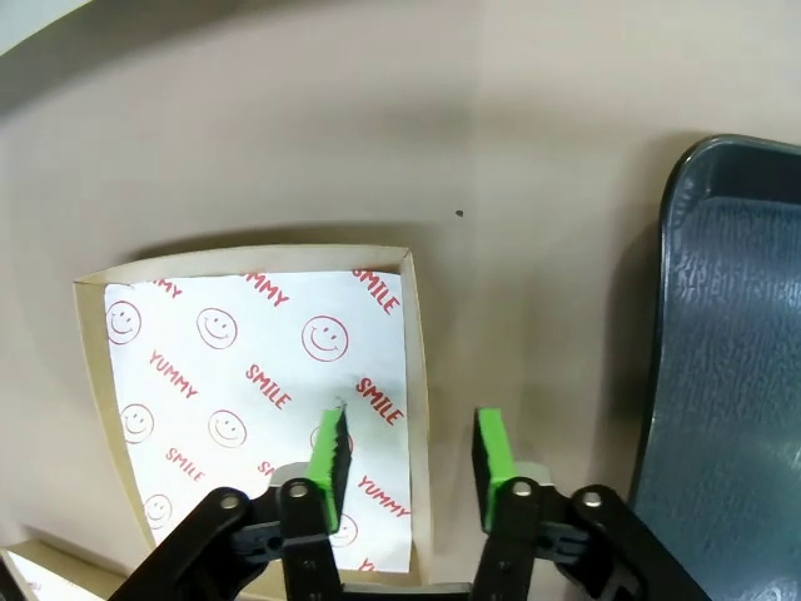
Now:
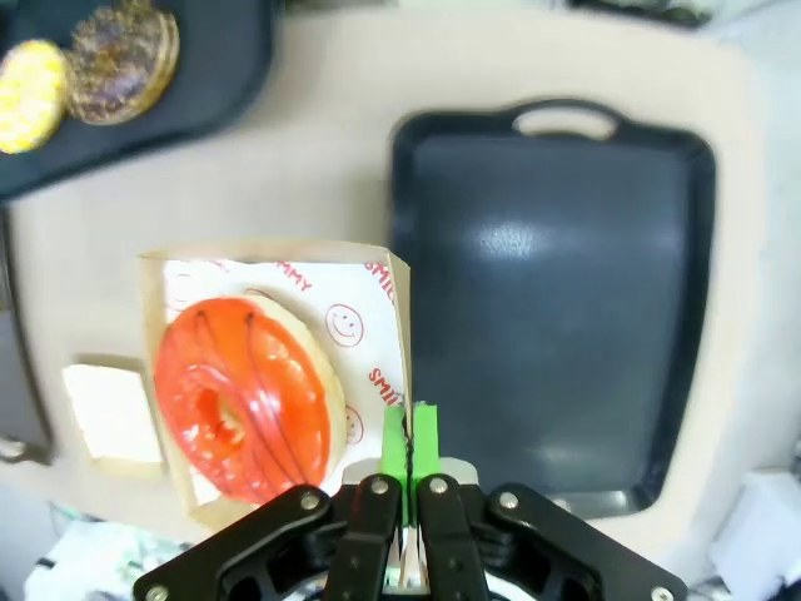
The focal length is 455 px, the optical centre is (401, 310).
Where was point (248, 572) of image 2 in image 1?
on the gripper
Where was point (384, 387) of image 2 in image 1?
moved
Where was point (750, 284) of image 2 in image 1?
out of view
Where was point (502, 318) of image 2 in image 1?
[759, 522]
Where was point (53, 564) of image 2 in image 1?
out of view
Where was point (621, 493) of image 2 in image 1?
out of view
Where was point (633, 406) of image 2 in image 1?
out of view
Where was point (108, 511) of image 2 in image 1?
out of view
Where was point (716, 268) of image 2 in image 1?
out of view
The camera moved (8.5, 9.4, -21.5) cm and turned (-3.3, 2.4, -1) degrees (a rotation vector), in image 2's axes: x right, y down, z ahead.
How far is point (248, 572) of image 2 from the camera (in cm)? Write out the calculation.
Match in image 1: it moves with the camera, so can't triangulate
Estimated depth ≈ 7.9 cm
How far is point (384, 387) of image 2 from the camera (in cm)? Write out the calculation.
Match in image 1: it moved, so can't triangulate
Estimated depth ≈ 16.2 cm
